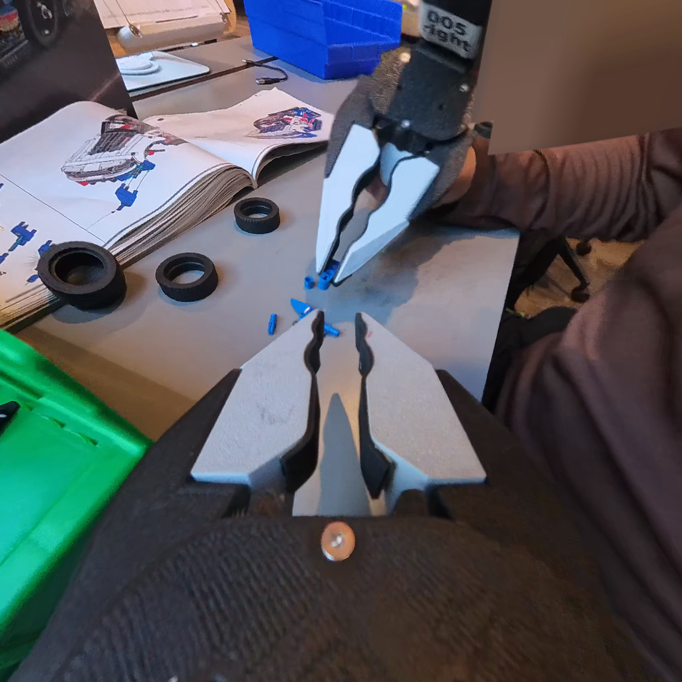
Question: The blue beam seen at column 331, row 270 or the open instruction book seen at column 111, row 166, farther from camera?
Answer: the open instruction book

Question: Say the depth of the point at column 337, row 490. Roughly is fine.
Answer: 0.16 metres

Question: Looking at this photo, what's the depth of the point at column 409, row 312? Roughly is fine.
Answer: 0.24 metres

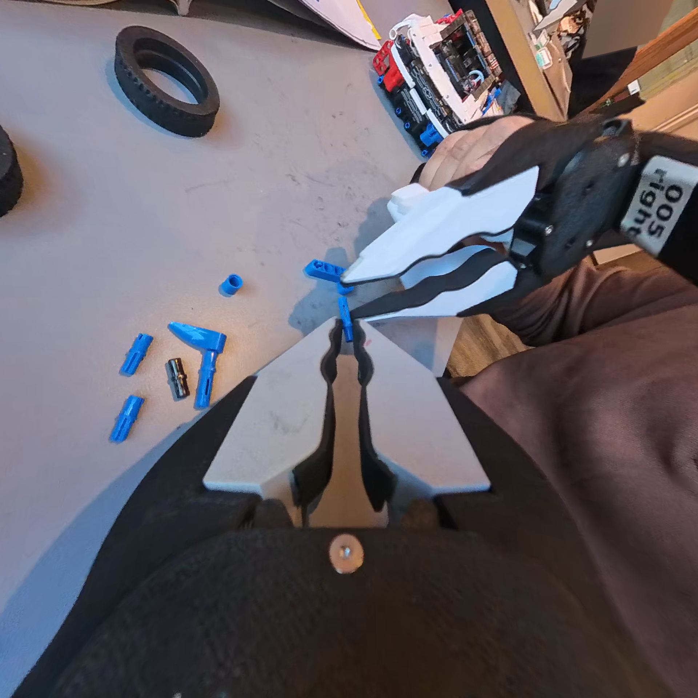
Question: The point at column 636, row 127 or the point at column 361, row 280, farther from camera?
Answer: the point at column 636, row 127

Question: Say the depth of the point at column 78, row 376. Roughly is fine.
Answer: 0.10 metres

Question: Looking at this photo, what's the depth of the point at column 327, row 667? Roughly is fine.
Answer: 0.04 metres

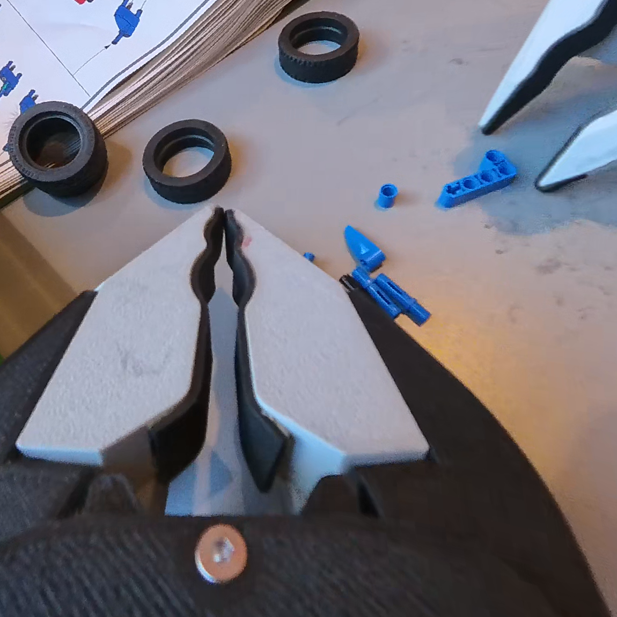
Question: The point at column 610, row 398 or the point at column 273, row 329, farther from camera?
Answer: the point at column 610, row 398

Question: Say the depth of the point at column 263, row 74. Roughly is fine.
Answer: 0.23 metres

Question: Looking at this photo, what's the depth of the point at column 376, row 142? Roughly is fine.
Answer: 0.21 metres

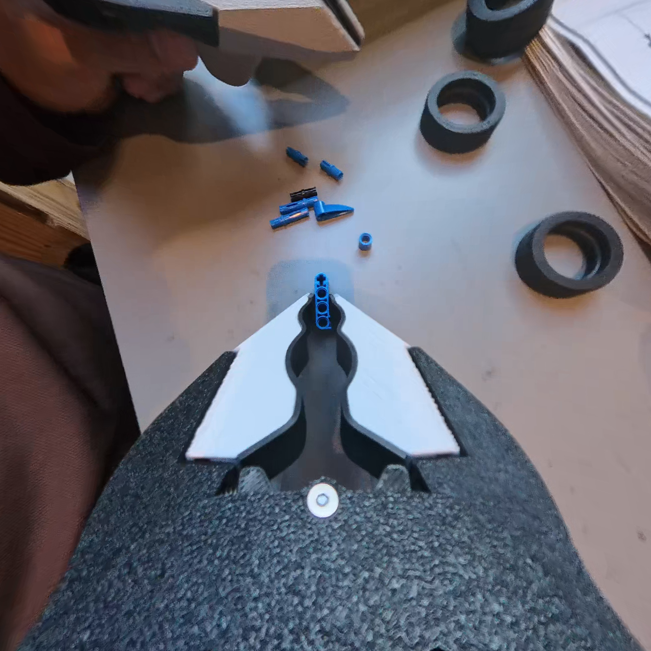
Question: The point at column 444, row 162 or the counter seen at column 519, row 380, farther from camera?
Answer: the point at column 444, row 162

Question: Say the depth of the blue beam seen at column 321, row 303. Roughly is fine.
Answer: 0.14 metres

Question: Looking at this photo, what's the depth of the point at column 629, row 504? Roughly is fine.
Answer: 0.13 metres

